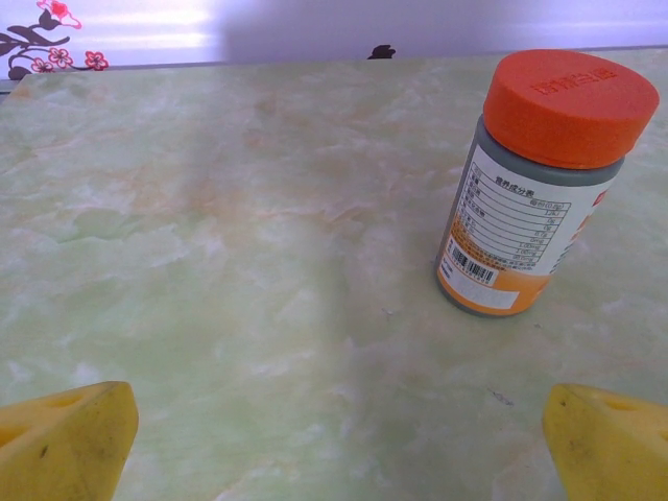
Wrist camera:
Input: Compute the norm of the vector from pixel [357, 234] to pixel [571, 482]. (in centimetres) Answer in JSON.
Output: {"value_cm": 16.9}
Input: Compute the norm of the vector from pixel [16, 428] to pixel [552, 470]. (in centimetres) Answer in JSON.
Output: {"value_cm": 17.0}
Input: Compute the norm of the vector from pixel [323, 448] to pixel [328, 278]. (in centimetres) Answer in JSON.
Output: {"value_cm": 8.5}
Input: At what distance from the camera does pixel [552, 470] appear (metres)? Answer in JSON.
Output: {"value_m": 0.154}
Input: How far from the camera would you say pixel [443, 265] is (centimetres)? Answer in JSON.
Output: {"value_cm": 20.2}
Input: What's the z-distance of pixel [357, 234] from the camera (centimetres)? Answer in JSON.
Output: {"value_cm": 23.9}
